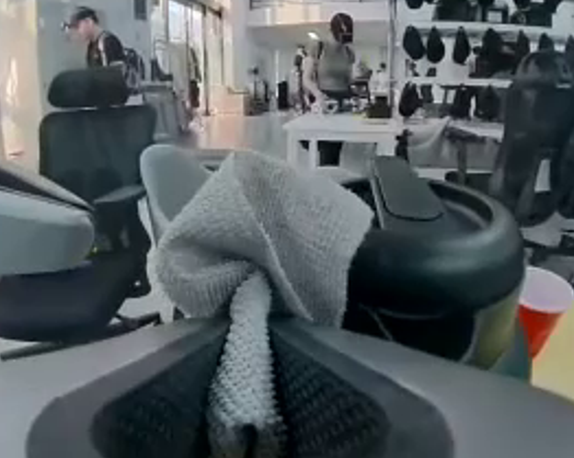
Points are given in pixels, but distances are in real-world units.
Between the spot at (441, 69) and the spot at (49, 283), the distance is 9.1 ft.
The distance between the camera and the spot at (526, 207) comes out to 4.9 ft.
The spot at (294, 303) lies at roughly 0.4 ft from the camera.
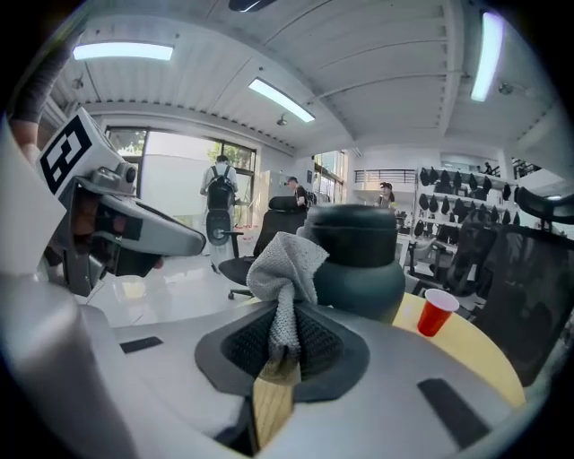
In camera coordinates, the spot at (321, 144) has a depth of 10.9 ft.
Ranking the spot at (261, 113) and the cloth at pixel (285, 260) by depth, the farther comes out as the spot at (261, 113).
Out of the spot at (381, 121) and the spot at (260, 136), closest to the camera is the spot at (381, 121).
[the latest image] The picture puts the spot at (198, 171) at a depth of 8.5 ft.
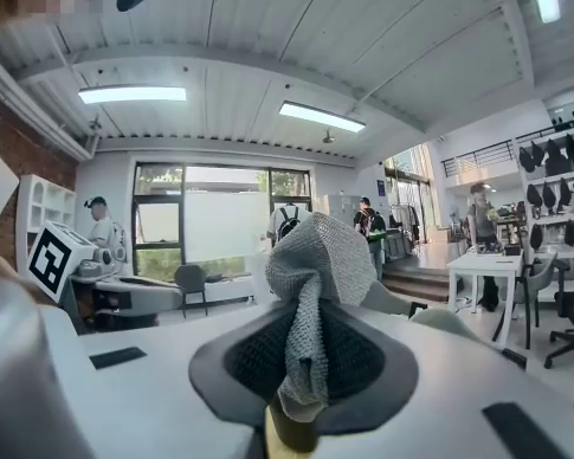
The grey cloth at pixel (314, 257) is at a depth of 0.3 ft.
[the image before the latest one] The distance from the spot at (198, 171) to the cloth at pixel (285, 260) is 11.5 ft.
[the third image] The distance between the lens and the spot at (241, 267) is 11.7 ft.
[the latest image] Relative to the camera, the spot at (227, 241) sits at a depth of 11.4 ft.
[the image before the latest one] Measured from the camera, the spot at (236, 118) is 7.7 ft away.
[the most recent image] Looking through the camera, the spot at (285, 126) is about 9.0 ft away.
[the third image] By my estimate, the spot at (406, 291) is 8.5 ft from the camera.
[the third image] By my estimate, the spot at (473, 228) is 4.6 ft from the camera.
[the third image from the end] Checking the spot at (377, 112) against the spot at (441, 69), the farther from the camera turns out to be the spot at (441, 69).
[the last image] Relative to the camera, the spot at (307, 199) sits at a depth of 13.4 ft.
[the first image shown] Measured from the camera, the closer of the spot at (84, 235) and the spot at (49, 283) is the spot at (84, 235).
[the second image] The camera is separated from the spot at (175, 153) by 7.1 ft.
